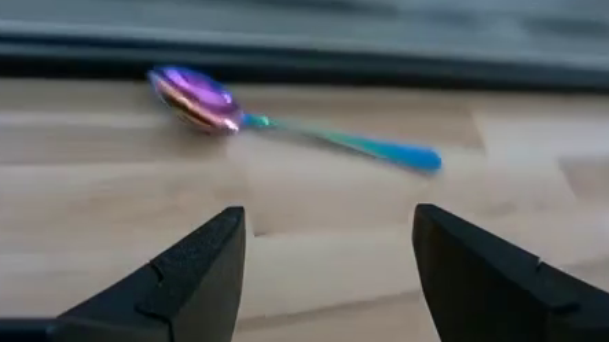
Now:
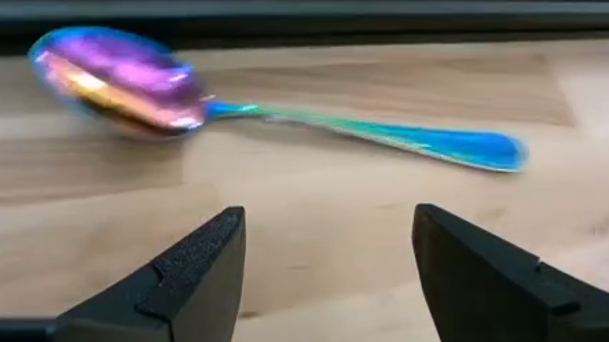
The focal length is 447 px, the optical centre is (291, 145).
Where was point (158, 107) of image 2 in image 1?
[217, 116]
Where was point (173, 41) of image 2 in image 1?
[222, 79]
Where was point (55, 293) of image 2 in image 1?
[154, 216]
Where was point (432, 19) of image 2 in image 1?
[387, 74]
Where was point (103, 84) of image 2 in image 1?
[187, 98]
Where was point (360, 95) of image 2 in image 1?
[339, 119]
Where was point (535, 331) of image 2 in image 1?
on the gripper
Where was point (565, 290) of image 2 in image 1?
on the gripper
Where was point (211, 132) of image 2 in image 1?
[244, 134]
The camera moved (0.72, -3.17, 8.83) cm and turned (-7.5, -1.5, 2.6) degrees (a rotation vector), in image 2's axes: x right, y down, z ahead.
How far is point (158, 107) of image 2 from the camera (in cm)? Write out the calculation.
Same point in image 1: (217, 116)
Lens distortion: small
Without the rotation = (217, 116) rotated by (7.5, 1.5, -2.6) degrees = (225, 60)
Disparity in x = 225 - 158 = 67 px
Pixels from centre = 225 - 291 = -66 px
Depth = (focal length × move right - pixels from centre × move ahead) / disparity = (447 × 0.72 - (-66) × 8.83) / 67 = (321.84 - (-582.78)) / 67 = 904.62 / 67 = 13.5 cm
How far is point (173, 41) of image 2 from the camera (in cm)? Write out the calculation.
Same point in image 1: (222, 79)
Lens distortion: small
Without the rotation = (222, 79) rotated by (7.5, 1.5, -2.6) degrees = (228, 21)
Disparity in x = 228 - 173 = 55 px
Pixels from centre = 228 - 291 = -63 px
Depth = (focal length × move right - pixels from centre × move ahead) / disparity = (447 × 0.72 - (-63) × 8.83) / 55 = (321.84 - (-556.29)) / 55 = 878.13 / 55 = 16.0 cm
